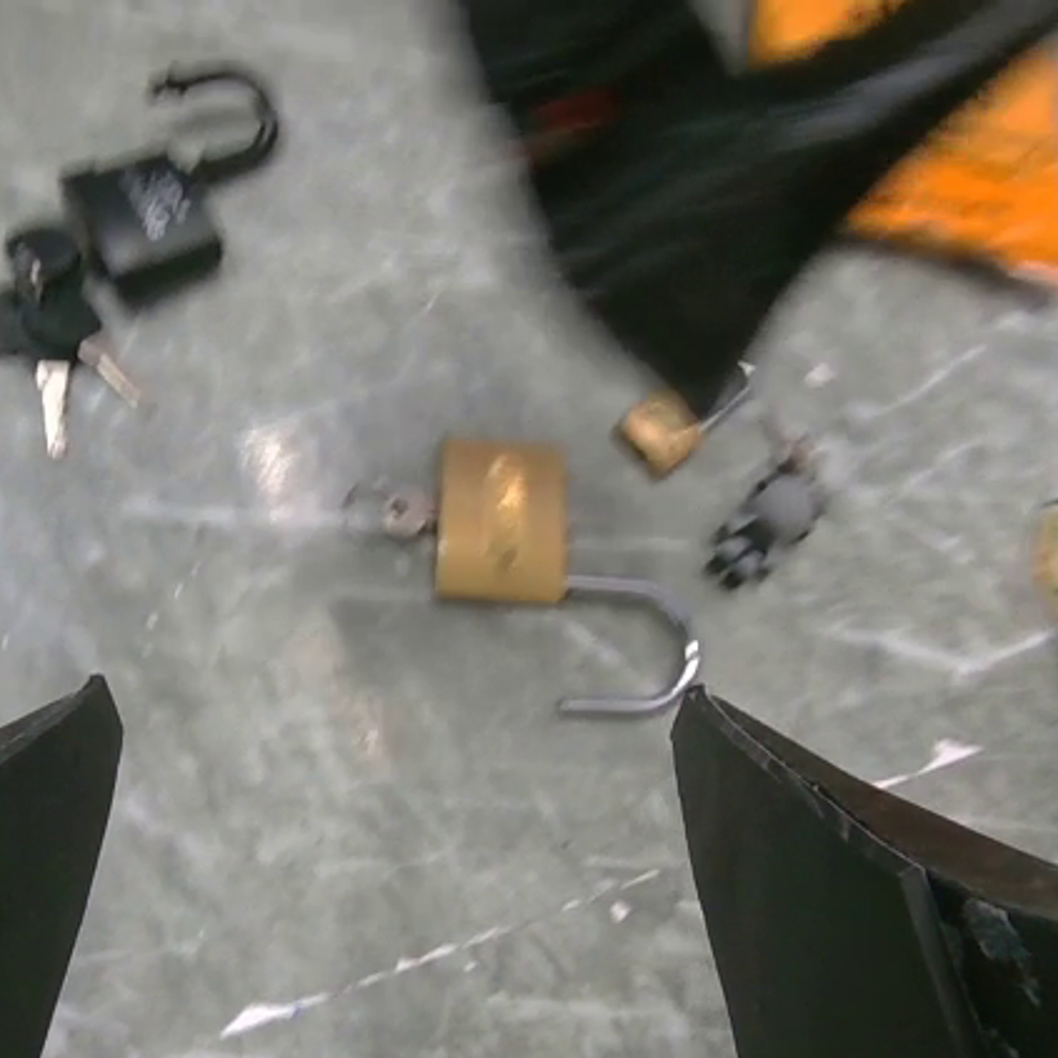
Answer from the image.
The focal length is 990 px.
**Question:** Looking at the picture, what's the actual width of the small brass padlock at pixel (503, 488), in cm?
**Answer:** 5.1 cm

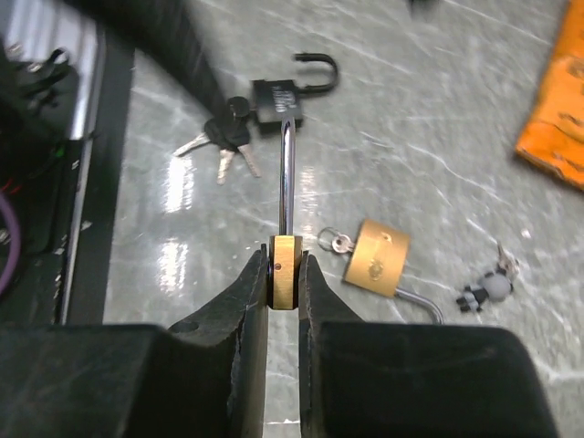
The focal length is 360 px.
**Question:** Looking at the picture, what's the actual width of the brass padlock at pixel (378, 260), in cm?
**Answer:** 5.0 cm

